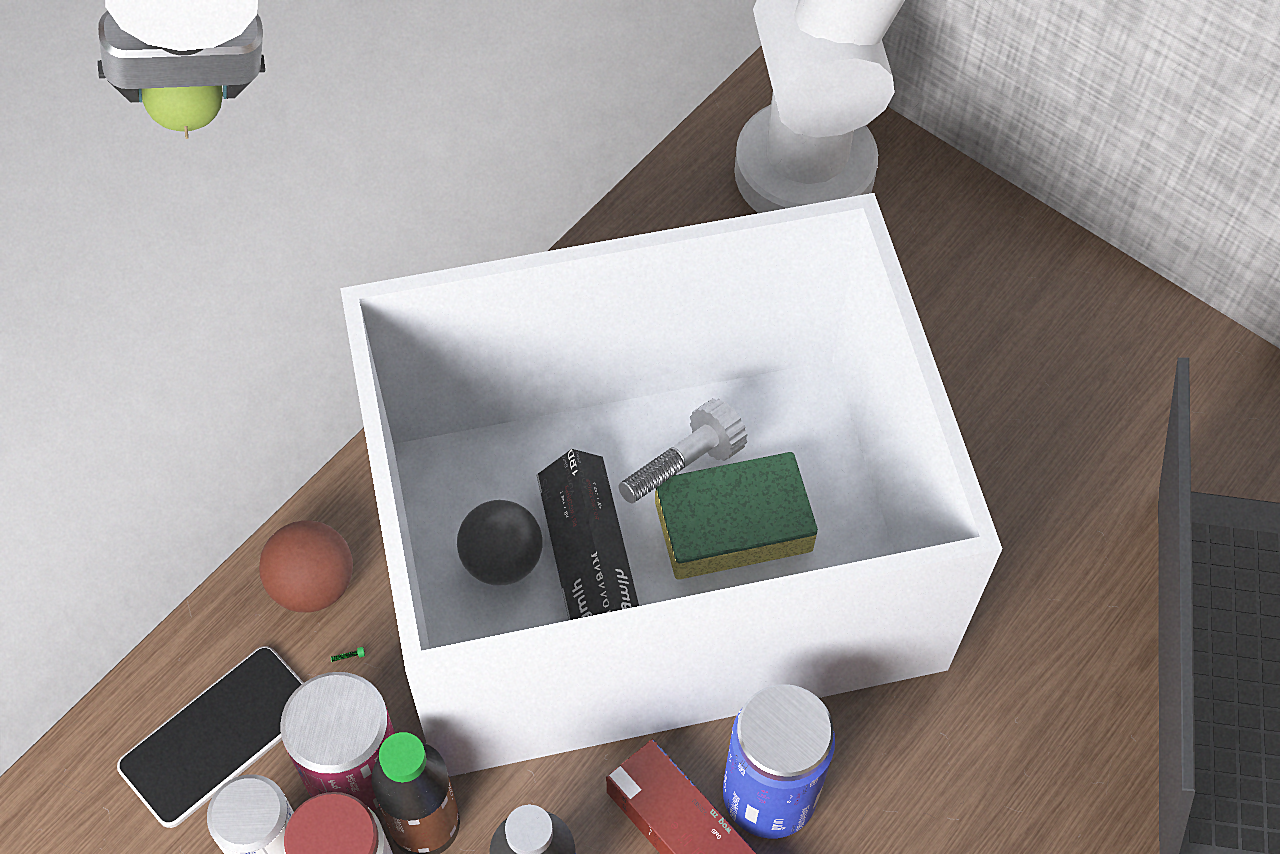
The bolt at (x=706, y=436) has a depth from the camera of 1.4 m.
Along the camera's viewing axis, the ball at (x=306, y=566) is 1.3 m out.
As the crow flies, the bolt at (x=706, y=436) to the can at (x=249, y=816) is 0.5 m.
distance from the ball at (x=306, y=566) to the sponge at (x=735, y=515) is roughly 0.3 m
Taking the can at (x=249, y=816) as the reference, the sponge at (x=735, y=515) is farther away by 0.2 m.
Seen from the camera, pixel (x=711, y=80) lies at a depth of 2.4 m.
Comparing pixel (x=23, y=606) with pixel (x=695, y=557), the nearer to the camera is pixel (x=695, y=557).
